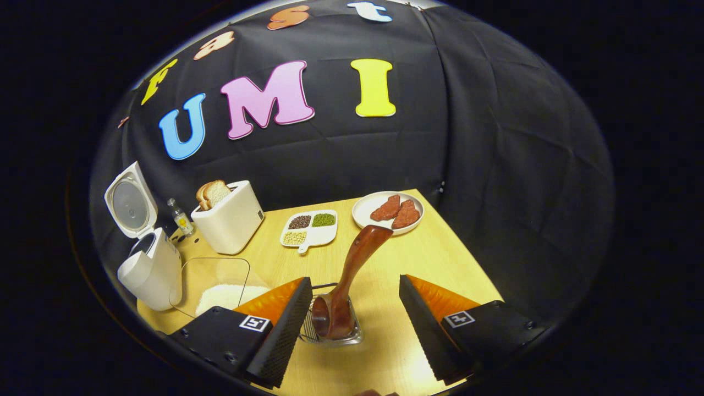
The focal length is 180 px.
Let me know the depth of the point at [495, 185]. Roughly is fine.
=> 53 cm
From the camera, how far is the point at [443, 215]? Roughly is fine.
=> 86 cm
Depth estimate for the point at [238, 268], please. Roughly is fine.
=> 35 cm
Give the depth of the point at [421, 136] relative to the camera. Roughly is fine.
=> 67 cm
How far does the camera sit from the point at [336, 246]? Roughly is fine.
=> 40 cm
